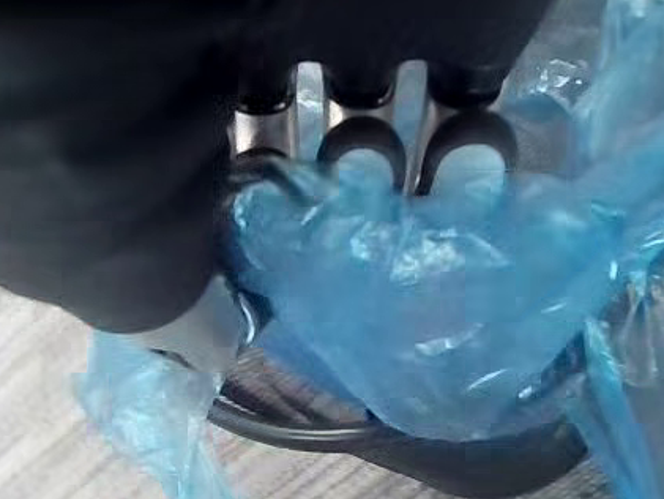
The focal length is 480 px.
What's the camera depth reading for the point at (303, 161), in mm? Roughly 95 millimeters.
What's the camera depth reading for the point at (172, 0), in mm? Roughly 44 millimeters.
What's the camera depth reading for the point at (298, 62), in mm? Roughly 74 millimeters.
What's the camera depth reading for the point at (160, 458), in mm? Roughly 128 millimeters.
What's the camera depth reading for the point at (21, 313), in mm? Roughly 761 millimeters.
